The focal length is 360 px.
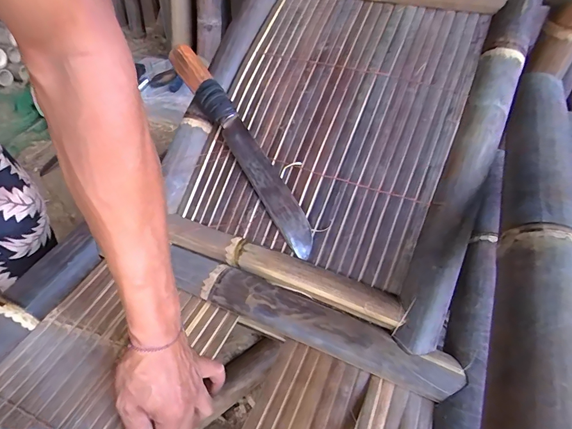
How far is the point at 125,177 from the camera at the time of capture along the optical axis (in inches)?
10.53

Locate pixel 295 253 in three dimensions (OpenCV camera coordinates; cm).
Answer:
(1.2, 4.9, 46.0)

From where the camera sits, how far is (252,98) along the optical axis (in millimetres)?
519

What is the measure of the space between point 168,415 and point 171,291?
0.110m

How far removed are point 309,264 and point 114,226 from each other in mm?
238

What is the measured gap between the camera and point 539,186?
0.355 meters

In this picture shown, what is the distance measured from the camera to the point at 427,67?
0.470m

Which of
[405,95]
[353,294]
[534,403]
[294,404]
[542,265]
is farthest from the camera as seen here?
[405,95]

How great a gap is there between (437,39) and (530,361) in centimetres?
40.6

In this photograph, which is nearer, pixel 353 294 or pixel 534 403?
pixel 534 403

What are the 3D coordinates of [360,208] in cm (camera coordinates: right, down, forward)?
(9.4, -0.8, 45.5)

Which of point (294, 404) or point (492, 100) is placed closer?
point (294, 404)

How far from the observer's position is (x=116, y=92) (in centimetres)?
24.3

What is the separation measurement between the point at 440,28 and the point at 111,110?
1.431 ft

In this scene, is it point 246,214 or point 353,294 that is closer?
point 353,294

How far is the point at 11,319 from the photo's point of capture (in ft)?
1.384

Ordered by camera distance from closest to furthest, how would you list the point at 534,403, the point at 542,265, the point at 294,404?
the point at 534,403, the point at 542,265, the point at 294,404

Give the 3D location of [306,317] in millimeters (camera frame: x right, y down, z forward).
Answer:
(24, 118, 417)

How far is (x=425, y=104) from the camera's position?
46.0 cm

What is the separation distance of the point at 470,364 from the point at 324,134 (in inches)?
12.34

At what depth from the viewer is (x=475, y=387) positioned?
1.184 ft

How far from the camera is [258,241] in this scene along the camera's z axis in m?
0.477

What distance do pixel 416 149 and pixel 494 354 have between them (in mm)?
266
